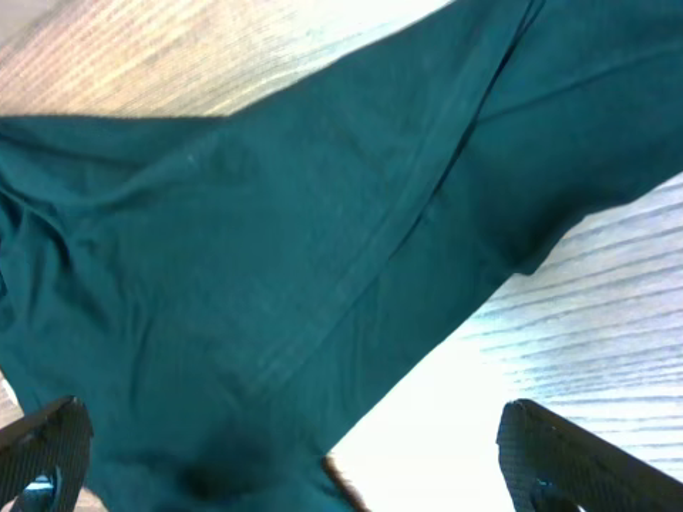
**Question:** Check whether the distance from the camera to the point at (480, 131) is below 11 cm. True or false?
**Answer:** False

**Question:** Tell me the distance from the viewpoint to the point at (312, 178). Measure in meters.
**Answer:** ~0.313 m

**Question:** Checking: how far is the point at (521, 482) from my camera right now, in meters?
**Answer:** ~0.091 m

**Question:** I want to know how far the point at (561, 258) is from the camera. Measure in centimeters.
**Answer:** ~27.5 cm

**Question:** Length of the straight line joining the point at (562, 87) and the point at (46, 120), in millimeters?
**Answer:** ~391 mm

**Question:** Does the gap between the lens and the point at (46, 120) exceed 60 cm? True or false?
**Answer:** False

